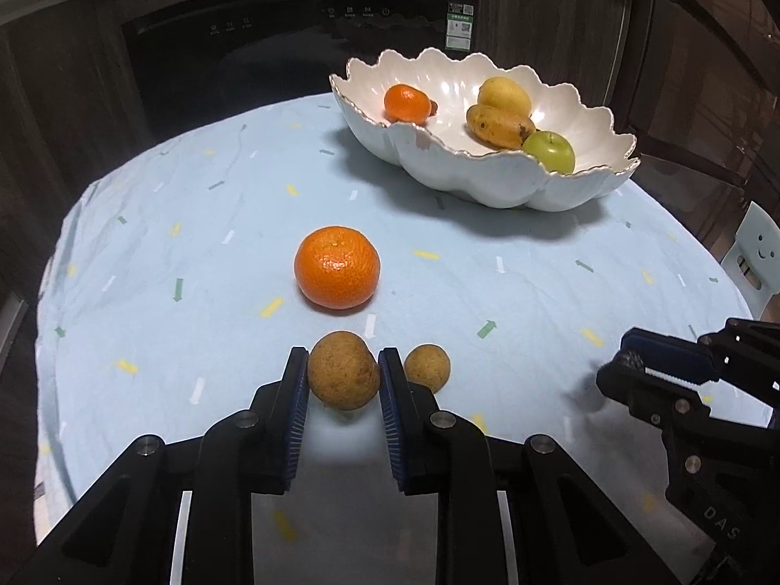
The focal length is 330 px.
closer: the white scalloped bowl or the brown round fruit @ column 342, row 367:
The brown round fruit.
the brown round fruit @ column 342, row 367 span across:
0.024 metres.
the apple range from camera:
0.209 metres.
